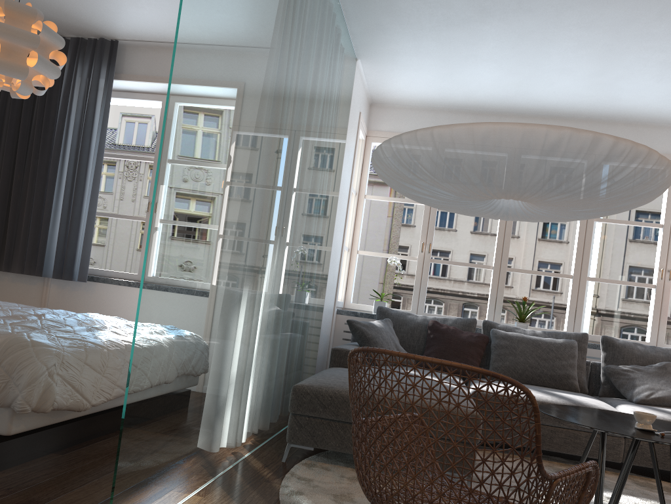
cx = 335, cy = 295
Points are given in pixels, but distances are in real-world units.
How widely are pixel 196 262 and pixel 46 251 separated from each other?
337cm

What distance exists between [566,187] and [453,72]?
244cm

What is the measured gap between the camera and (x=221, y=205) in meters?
2.24

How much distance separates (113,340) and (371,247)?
2396 inches

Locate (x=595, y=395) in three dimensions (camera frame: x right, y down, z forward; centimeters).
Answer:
(203, 78, 453)

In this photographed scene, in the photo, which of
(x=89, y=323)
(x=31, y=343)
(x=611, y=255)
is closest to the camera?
(x=31, y=343)

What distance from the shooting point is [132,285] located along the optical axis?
482 cm

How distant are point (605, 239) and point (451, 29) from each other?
5297 cm

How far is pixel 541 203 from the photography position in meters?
2.79

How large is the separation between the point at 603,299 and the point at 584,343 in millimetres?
51238

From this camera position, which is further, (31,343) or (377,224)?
(377,224)

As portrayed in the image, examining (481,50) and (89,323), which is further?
(481,50)

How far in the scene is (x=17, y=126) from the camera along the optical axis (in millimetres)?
4909

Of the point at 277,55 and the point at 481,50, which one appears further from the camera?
the point at 481,50

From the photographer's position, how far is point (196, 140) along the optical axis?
6.42 feet

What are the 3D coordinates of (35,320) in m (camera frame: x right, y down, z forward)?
(-1.41, 0.12, 2.71)

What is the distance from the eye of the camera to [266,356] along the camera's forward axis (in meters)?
3.12

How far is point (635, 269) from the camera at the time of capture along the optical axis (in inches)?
1964

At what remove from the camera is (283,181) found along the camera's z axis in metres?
3.02

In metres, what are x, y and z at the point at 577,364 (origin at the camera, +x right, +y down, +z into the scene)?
(1.86, 0.53, 4.45)

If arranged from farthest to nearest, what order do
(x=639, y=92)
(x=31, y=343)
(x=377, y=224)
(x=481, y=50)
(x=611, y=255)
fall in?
(x=377, y=224), (x=611, y=255), (x=639, y=92), (x=481, y=50), (x=31, y=343)

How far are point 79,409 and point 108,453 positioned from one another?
322 millimetres

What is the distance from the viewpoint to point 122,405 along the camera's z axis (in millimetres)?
3096
